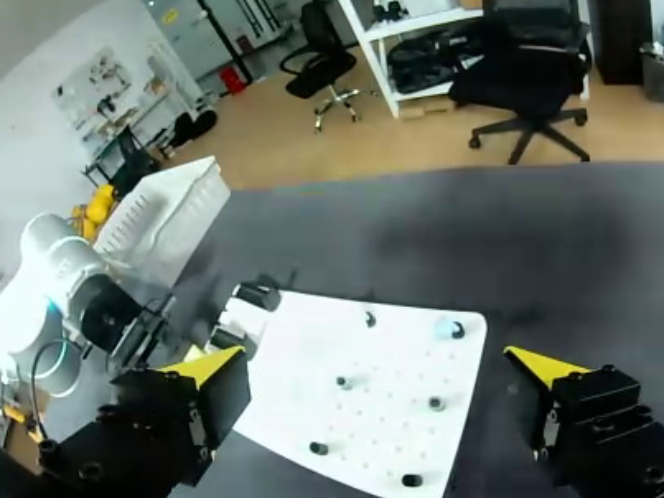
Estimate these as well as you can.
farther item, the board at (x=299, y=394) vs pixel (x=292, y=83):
pixel (x=292, y=83)
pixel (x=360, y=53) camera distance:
303 cm
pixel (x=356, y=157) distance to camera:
192 cm
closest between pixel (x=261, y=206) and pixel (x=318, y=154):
pixel (x=261, y=206)
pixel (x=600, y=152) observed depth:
111 cm
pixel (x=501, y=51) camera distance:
124 cm
